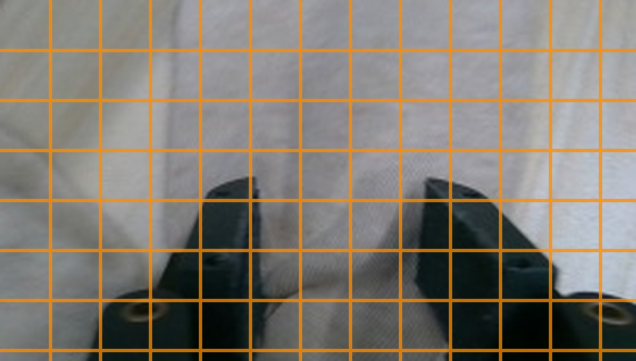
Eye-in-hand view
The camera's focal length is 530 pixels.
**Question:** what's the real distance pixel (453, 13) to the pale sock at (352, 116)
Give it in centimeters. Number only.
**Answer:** 4.0

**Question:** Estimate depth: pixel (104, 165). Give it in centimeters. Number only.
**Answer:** 12.6

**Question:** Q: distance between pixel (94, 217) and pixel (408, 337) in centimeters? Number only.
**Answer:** 7.5

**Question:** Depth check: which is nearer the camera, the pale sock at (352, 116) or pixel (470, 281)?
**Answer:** pixel (470, 281)

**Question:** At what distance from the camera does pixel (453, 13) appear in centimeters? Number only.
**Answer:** 12.8

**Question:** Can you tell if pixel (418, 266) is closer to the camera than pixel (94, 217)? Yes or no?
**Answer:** Yes

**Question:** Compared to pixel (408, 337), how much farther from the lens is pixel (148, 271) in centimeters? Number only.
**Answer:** 2.1

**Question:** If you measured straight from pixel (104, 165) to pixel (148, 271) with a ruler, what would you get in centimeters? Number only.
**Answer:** 2.9

